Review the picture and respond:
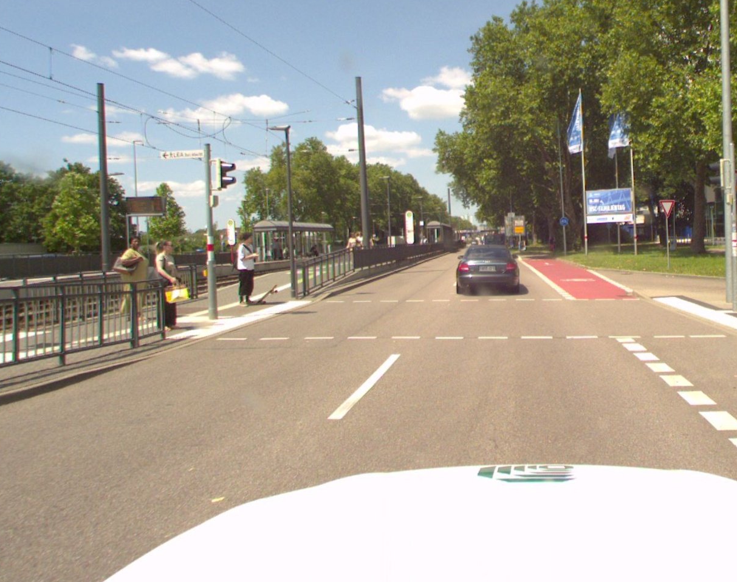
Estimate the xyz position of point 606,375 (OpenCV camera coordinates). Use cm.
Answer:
(263, 96, 623)

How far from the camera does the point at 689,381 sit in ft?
18.7

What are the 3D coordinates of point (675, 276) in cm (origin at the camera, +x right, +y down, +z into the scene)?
(1182, -45, 2085)

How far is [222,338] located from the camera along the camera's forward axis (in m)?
10.4

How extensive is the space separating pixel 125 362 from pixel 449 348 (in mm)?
4033

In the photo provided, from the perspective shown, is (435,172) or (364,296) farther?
(435,172)

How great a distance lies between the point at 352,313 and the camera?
43.2ft

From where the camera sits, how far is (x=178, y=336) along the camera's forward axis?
10.8 metres

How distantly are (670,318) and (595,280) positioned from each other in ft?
32.9

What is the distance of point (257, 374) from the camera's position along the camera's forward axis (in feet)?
24.3

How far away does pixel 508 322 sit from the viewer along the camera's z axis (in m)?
10.6

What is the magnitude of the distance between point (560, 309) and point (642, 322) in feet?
8.36

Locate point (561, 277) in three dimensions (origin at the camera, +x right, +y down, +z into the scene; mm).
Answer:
(7556, -463, 22162)

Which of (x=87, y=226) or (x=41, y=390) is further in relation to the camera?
(x=87, y=226)

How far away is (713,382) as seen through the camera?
5.51 metres

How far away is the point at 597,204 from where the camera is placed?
118 ft

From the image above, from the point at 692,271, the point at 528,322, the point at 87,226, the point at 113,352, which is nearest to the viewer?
the point at 113,352

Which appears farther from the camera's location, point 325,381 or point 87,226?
point 87,226

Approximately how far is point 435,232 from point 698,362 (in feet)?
195

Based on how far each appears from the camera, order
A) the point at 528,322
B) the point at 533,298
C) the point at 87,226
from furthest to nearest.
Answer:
the point at 87,226 → the point at 533,298 → the point at 528,322

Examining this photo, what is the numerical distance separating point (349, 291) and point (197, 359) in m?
10.6

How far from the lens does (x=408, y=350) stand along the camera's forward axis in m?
8.30

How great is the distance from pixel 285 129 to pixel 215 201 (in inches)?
183
